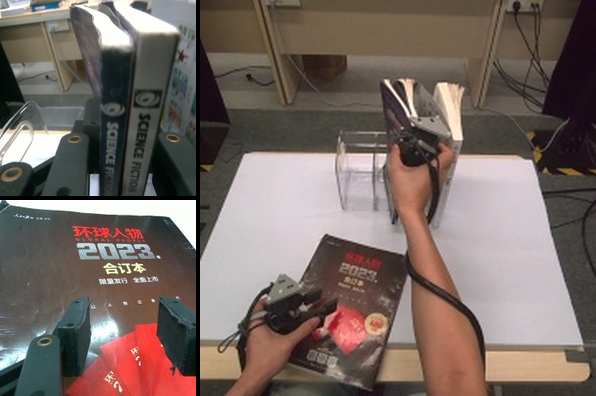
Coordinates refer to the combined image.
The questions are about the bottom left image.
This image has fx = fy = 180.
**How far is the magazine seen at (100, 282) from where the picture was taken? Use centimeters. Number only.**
14.7

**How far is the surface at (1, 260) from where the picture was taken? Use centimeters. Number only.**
14.0

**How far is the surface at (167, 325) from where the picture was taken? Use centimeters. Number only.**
8.6

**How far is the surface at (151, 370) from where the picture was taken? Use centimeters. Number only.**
11.0

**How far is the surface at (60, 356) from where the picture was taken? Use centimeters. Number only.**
6.2

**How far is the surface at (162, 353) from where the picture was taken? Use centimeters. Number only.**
11.8

